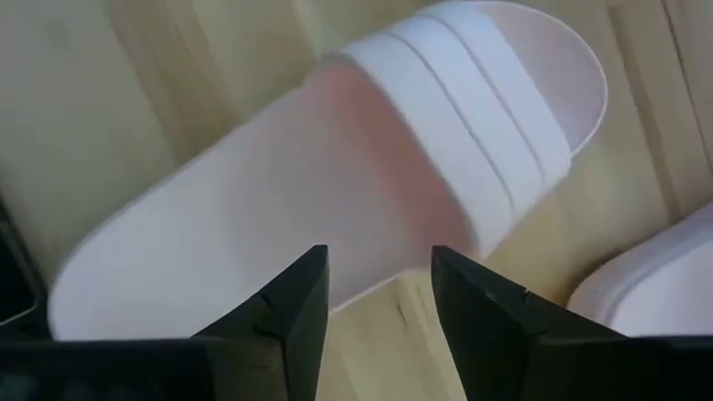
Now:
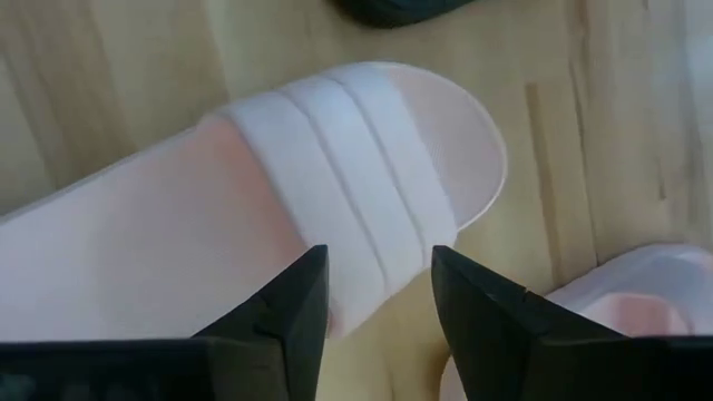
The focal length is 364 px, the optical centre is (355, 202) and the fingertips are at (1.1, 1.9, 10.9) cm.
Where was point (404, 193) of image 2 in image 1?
[517, 120]
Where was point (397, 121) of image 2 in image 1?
[499, 51]
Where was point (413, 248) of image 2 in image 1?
[534, 175]
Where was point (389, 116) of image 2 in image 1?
[491, 46]
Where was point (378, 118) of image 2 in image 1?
[481, 49]
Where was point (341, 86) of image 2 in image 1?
[441, 23]
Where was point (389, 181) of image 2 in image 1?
[502, 109]
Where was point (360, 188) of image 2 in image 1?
[477, 118]
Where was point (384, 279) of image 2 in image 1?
[511, 204]
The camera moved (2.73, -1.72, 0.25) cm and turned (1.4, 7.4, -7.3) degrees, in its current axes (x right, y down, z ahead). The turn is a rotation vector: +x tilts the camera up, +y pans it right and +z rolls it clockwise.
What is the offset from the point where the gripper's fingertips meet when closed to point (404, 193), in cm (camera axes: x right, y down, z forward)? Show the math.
Match in image 1: (517, 120)
Lens distortion: small
Corrected for the turn = (517, 120) rotated by (-1.4, -7.4, 7.3) degrees = (471, 150)
Disparity in x = 471 − 404 = 67 px
Pixels from centre = 471 − 355 = 116 px
Depth = (focal length × move right − pixels from centre × move ahead) / disparity = (364 × 2.73 − 116 × 0.25) / 67 = (993.72 − 29) / 67 = 964.72 / 67 = 14.4 cm
Right of the camera = (x − centre x) × depth / focal length = (404 − 355) × 14.4 / 364 = 1.9 cm
Down from the camera = (y − centre y) × depth / focal length = (193 − 202) × 14.4 / 364 = -0.4 cm
From the fingertips = (right, down, depth) − fingertips = (1.9, -0.4, 14.4) − (1.1, 1.9, 10.9) = (0.8, -2.3, 3.5) cm
If I closed now, would that point be between the fingertips? no
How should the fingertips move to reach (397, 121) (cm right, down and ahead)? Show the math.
Match in image 1: (499, 51)
Lens distortion: small
Corrected for the turn = (499, 51) rotated by (-1.4, -7.4, 7.3) degrees = (462, 83)
Disparity in x = 462 − 397 = 65 px
Pixels from centre = 462 − 355 = 107 px
Depth = (focal length × move right − pixels from centre × move ahead) / disparity = (364 × 2.73 − 107 × 0.25) / 65 = (993.72 − 26.75) / 65 = 966.97 / 65 = 14.9 cm
Right of the camera = (x − centre x) × depth / focal length = (397 − 355) × 14.9 / 364 = 1.7 cm
Down from the camera = (y − centre y) × depth / focal length = (121 − 202) × 14.9 / 364 = -3.3 cm
From the fingertips = (right, down, depth) − fingertips = (1.7, -3.3, 14.9) − (1.1, 1.9, 10.9) = (0.6, -5.2, 4.0) cm
If I closed now, would that point be between the fingertips? no
